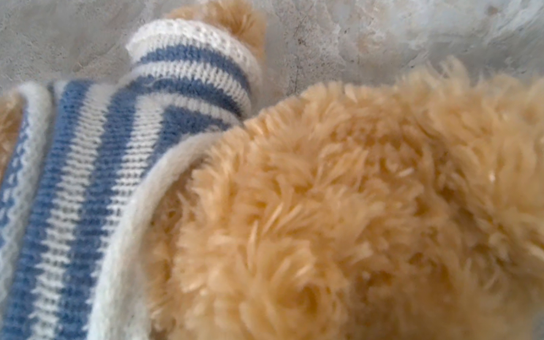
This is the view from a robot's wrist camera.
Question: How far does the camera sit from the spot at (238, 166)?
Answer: 10.1 cm, roughly.

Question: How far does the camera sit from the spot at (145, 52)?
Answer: Maybe 15.3 cm.

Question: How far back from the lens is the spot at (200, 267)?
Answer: 9.4 cm.

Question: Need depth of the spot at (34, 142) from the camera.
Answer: It's roughly 10.7 cm from the lens.

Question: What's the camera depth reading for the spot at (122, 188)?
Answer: Maybe 11.1 cm.

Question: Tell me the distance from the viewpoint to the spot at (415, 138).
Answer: Its depth is about 9.7 cm.

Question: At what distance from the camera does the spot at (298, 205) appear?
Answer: 9.3 cm.

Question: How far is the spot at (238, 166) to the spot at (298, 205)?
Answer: Approximately 1.8 cm.

